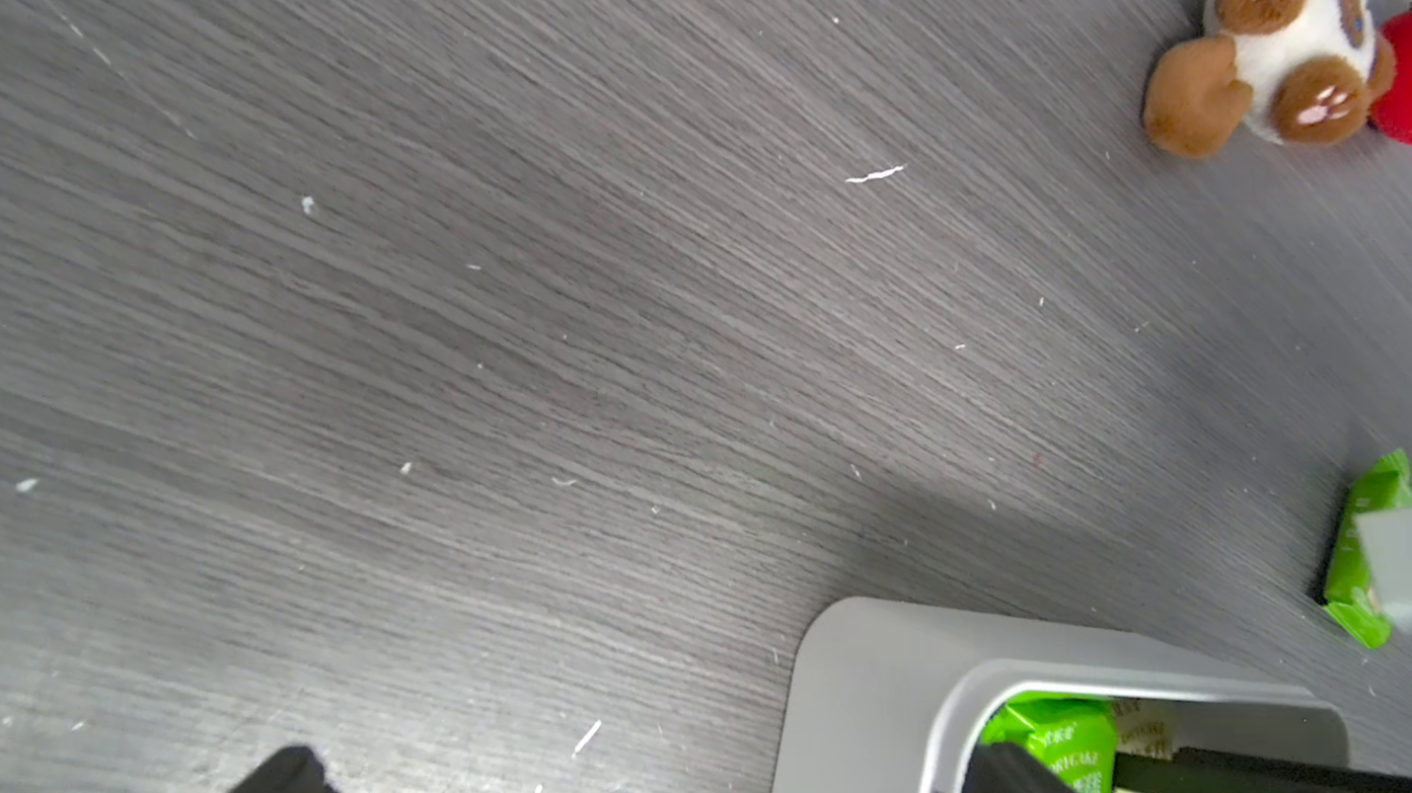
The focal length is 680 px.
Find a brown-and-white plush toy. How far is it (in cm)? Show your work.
Location: (1289, 63)
Edge pixels: (1152, 76), (1366, 7)
Size in pixels = sqrt((1366 - 1152)^2 + (76 - 7)^2) = 225 px
True size ≈ 8.3 cm
Depth = focal length * true size / size in pixels = 680 * 8.3 / 225 = 25.1 cm
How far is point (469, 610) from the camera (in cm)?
16.3
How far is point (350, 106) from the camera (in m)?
0.15
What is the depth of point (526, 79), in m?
0.17
